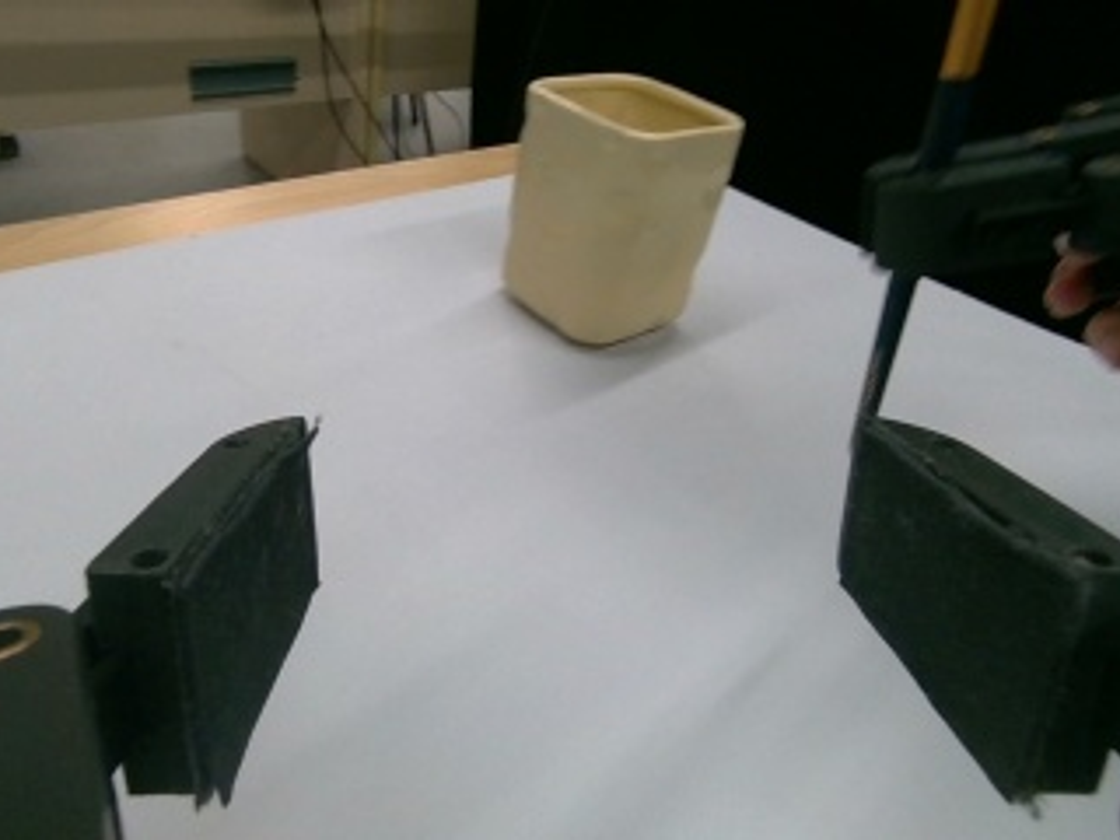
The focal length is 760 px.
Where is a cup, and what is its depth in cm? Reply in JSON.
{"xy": [628, 155], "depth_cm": 31.5}
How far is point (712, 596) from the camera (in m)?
0.264
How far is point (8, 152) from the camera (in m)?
1.837
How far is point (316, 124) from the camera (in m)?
1.730
